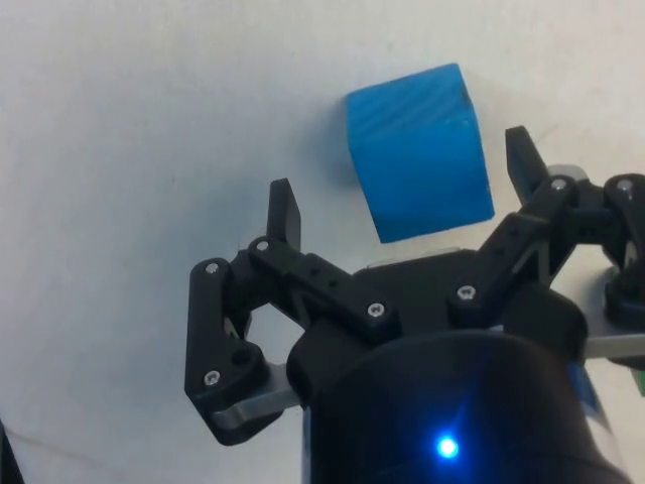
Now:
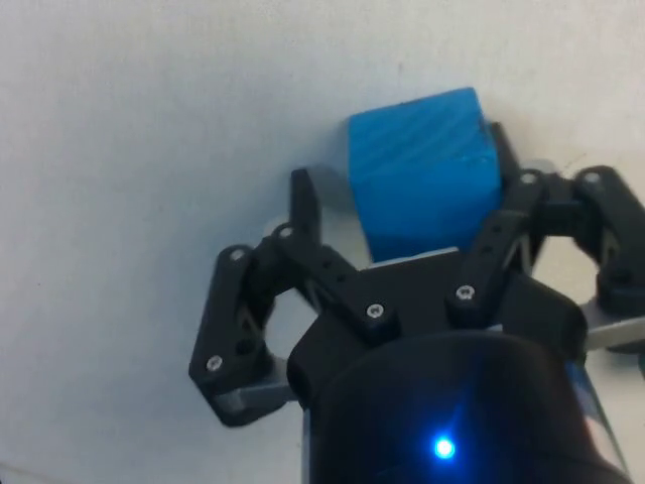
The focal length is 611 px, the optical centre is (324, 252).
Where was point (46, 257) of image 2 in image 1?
[65, 231]
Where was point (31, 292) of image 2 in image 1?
[49, 266]
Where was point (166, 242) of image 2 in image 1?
[177, 215]
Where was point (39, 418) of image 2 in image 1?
[53, 392]
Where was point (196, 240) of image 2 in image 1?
[204, 213]
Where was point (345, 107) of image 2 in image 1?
[341, 84]
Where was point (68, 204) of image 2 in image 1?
[86, 179]
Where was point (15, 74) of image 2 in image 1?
[40, 57]
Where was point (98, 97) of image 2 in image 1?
[116, 78]
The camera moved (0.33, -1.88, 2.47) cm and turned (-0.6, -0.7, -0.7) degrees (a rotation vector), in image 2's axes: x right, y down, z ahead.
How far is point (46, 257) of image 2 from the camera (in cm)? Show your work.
Match in image 1: (65, 231)
Lens distortion: small
With the camera's turn undone = (65, 231) rotated by (0.6, 0.7, 0.7) degrees = (74, 222)
Parallax in y = 222 − 257 = -35 px
Pixels from centre = 222 − 252 = -30 px
Depth = (focal length × move down − pixels from centre × move ahead) ÷ parallax = (611 × (-1.88) − (-30) × 2.47) ÷ (-35) = (-1148.68 − (-74.1)) ÷ (-35) = -1074.58 ÷ (-35) = 30.7 cm
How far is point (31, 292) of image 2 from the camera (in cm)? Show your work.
Match in image 1: (49, 266)
Lens distortion: small
With the camera's turn undone = (49, 266) rotated by (0.6, 0.7, 0.7) degrees = (58, 256)
Parallax in y = 256 − 292 = -36 px
Pixels from centre = 256 − 252 = 4 px
Depth = (focal length × move down − pixels from centre × move ahead) ÷ parallax = (611 × (-1.88) − 4 × 2.47) ÷ (-36) = (-1148.68 − 9.88) ÷ (-36) = -1158.56 ÷ (-36) = 32.2 cm
